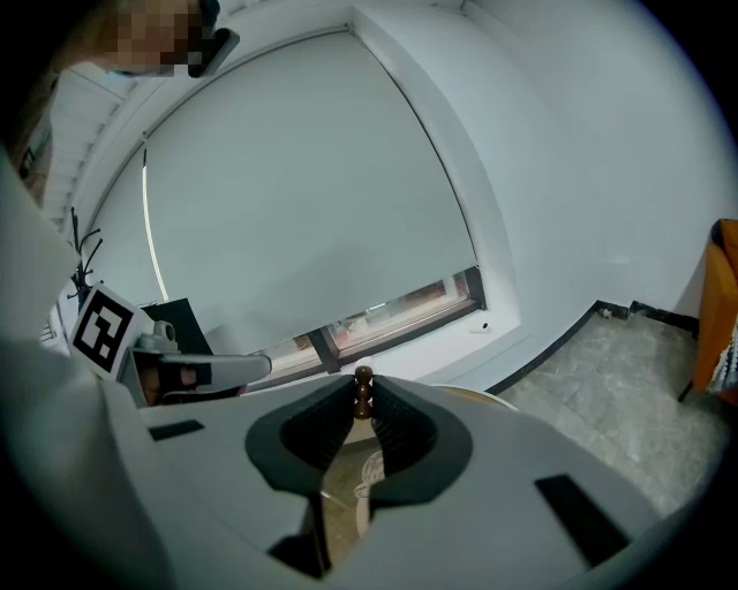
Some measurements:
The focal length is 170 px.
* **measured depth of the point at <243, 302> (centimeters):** 72.9
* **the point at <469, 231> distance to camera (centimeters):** 74.8
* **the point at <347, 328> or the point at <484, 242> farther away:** point at <347, 328>
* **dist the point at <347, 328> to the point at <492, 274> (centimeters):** 84.0
